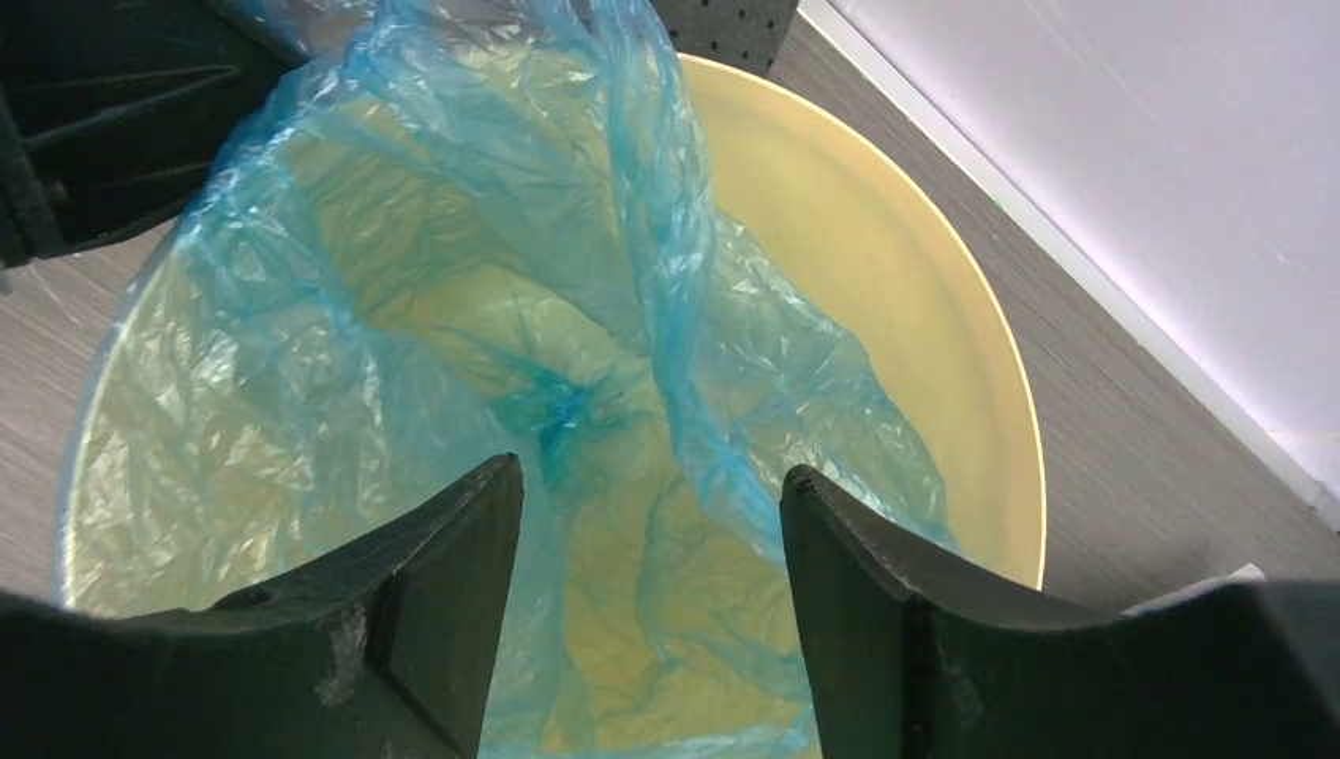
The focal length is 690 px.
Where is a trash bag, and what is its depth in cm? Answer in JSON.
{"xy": [466, 157], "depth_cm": 16.1}
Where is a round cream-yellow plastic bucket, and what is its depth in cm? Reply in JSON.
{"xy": [858, 237], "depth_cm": 20.2}
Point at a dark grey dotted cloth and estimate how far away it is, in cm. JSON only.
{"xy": [722, 30], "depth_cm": 36.8}
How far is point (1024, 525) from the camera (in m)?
0.19
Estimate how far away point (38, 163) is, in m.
0.13
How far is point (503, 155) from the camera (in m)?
0.16
